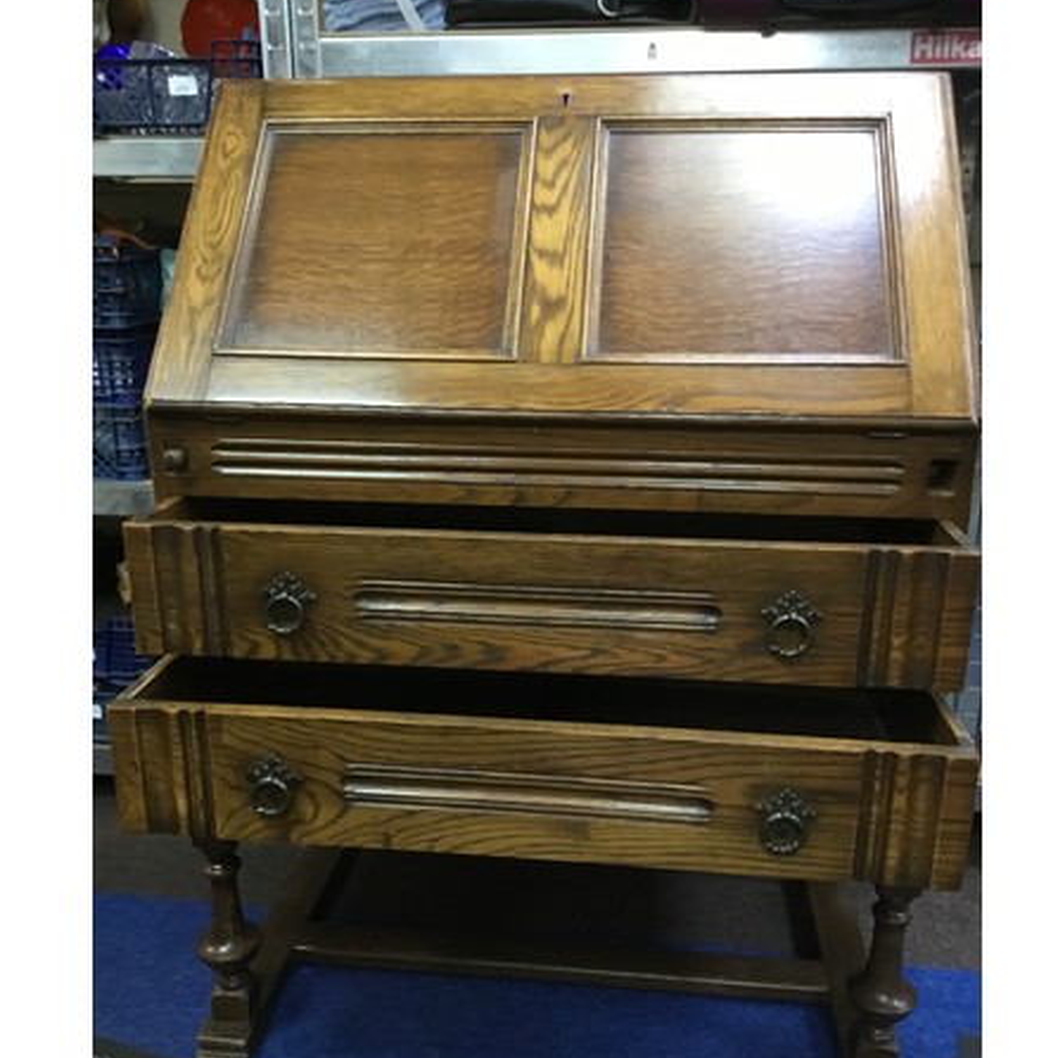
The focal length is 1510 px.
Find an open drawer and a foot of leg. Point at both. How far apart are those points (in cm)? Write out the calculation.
Open drawer: at (551, 772), depth: about 150.1 cm
Foot of leg: at (881, 1018), depth: about 162.6 cm
Difference in the image plane: about 45.4 cm
Depth difference = 162.6 - 150.1 = 12.5 cm
Distance = sqrt(difference in the image plane^2 + depth difference^2) = sqrt(45.4^2 + 12.5^2) = 47.1 cm
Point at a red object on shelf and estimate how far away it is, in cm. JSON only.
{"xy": [217, 17], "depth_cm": 224.6}
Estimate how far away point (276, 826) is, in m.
1.557
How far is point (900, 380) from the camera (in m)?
1.527
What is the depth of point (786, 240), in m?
1.592
